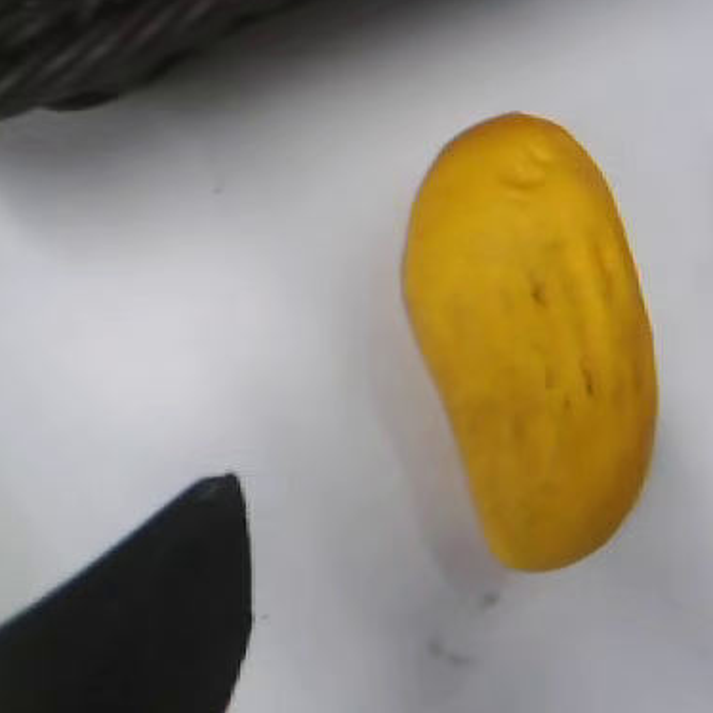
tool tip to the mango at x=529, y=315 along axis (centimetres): 11.2
